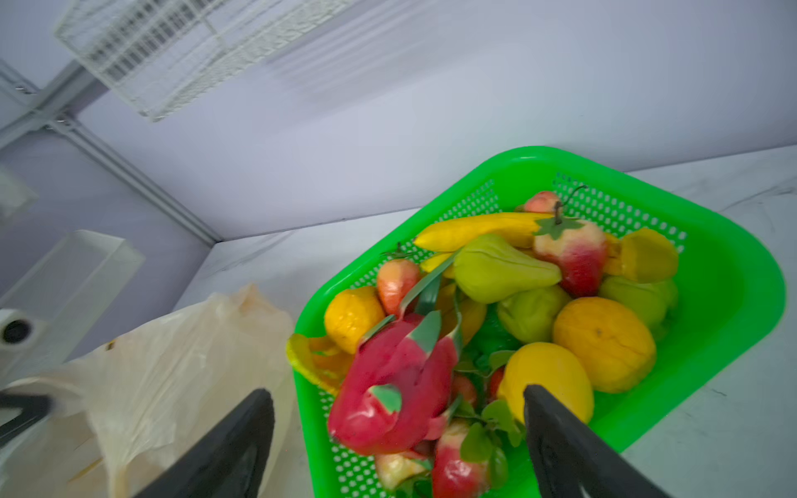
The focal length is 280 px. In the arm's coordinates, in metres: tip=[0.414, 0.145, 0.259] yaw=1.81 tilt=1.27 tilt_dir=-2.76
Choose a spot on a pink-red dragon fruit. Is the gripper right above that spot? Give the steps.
Pink-red dragon fruit: pixel (397, 379)
Where the gripper would land: (490, 471)
Offset right in the picture ≈ -0.045 m
Offset up in the picture ≈ 0.048 m
Picture right, in the arm's axes = (cos(yaw), sin(yaw)) = (cos(1.81), sin(1.81)) = (-0.237, 0.972)
Picture up, in the arm's axes = (-sin(yaw), cos(yaw)) = (-0.972, -0.237)
Move = offset right · picture right + offset up · picture up = -0.045 · (-0.237, 0.972) + 0.048 · (-0.972, -0.237) = (-0.036, -0.055) m
Target = tip + move = (0.414, 0.145) + (-0.036, -0.055) = (0.378, 0.090) m
Distance to move = √((-0.036)² + (-0.055)²) = 0.066 m
Lined up (within 0.02 m)? 0.066 ≥ 0.02, so no
